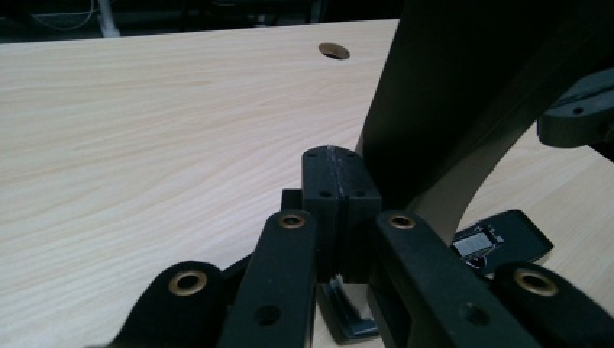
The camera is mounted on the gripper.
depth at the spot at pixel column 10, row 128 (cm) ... 26.1
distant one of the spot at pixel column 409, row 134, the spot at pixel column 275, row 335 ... spot at pixel column 409, row 134
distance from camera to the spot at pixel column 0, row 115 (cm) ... 26.8
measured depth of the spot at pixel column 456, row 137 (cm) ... 9.1
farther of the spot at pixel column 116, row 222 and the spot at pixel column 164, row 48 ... spot at pixel column 164, row 48
